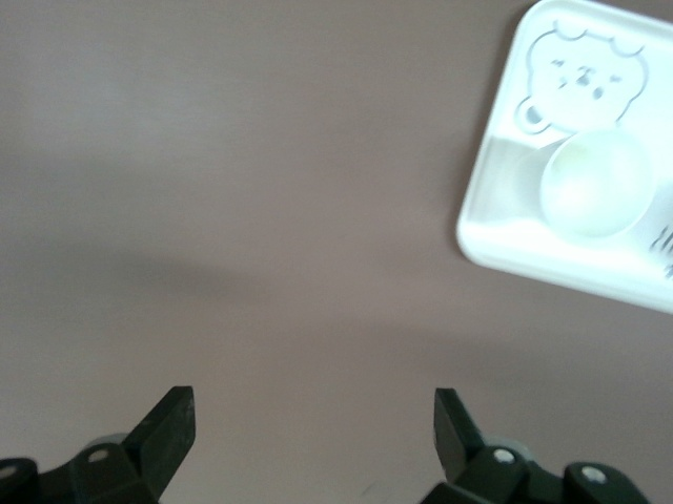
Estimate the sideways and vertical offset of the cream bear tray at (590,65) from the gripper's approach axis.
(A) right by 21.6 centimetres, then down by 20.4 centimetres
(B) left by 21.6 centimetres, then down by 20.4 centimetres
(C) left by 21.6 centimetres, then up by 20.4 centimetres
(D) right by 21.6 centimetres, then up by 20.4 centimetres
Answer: D
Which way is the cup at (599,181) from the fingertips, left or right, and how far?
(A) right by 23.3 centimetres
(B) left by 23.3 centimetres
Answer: A
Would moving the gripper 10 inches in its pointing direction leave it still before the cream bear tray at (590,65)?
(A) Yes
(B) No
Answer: B
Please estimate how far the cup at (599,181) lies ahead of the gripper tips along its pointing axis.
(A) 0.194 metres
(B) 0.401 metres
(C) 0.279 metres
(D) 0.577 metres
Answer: A
